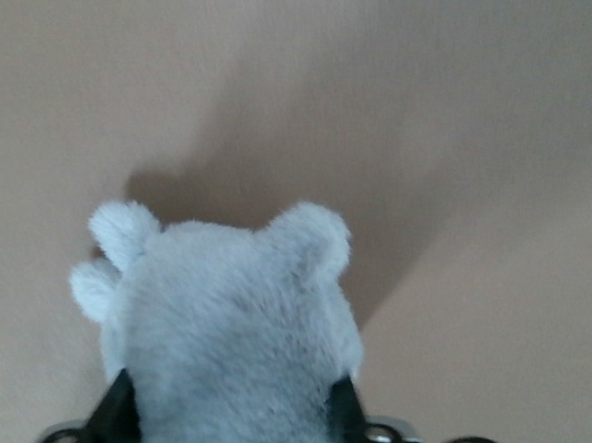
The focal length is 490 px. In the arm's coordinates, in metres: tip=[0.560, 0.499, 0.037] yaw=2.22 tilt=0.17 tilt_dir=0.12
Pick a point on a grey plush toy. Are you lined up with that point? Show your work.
Grey plush toy: at (226, 347)
Where the gripper would land: (233, 387)
Gap right in the image ≈ 0.002 m
Gap up in the image ≈ 0.029 m
Image right, in the arm's axes = (cos(yaw), sin(yaw)) = (cos(2.22), sin(2.22)) = (-0.605, 0.797)
Image up, in the arm's axes = (-sin(yaw), cos(yaw)) = (-0.797, -0.605)
Move = gap right * image right + gap up * image up = 0.002 * (-0.605, 0.797) + 0.029 * (-0.797, -0.605) = (-0.024, -0.016) m
Goal = tip + move = (0.560, 0.499) + (-0.024, -0.016) = (0.536, 0.483) m
Length of the move = sqrt((-0.024)^2 + (-0.016)^2) = 0.029 m
Lined up (within 0.02 m)? 0.029 >= 0.02, so no
